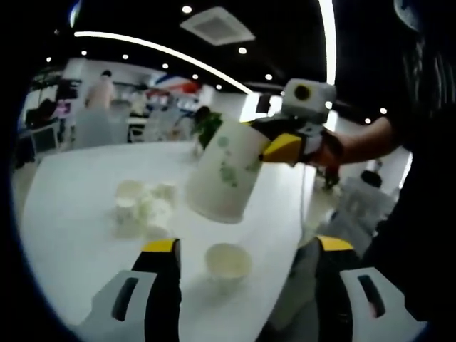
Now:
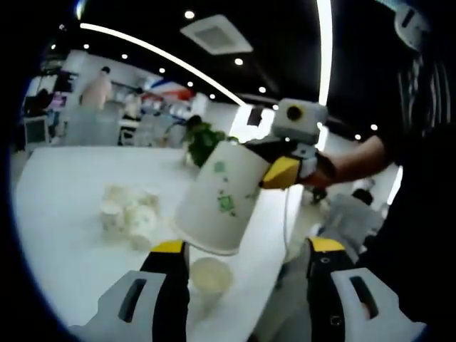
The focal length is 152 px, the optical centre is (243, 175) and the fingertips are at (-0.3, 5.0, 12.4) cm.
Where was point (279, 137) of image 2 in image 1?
[288, 116]
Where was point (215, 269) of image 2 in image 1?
[232, 255]
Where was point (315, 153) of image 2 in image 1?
[322, 131]
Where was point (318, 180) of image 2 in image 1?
[326, 160]
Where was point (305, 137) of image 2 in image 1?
[313, 115]
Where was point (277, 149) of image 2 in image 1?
[282, 127]
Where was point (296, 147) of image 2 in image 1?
[302, 125]
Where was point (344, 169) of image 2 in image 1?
[352, 148]
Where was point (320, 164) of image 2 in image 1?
[326, 142]
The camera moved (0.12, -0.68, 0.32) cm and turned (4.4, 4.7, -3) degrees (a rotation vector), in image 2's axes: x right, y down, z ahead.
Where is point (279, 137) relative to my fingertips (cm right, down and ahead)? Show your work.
In image 1: (288, 116)
Lens distortion: small
Without the rotation = (288, 116) rotated by (-4.4, -4.7, 3) degrees = (276, 132)
Shift in y = 132 - 137 = -5 px, too small to triangulate
Estimated depth ≈ 23.1 cm
Right of the camera ≈ 5.7 cm
Down from the camera ≈ -5.9 cm
Offset = (right, down, depth) - fingertips = (5.7, -5.9, 23.1) - (-0.3, 5.0, 12.4) = (6.0, -10.9, 10.7) cm
Between the fingers? no
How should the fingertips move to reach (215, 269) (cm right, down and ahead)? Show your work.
In image 1: (232, 255)
Lens distortion: too large to triangulate
Estimated depth ≈ 20.0 cm
Right of the camera ≈ -4.4 cm
Down from the camera ≈ 14.6 cm
Offset = (right, down, depth) - fingertips = (-4.4, 14.6, 20.0) - (-0.3, 5.0, 12.4) = (-4.1, 9.6, 7.6) cm
Between the fingers? no
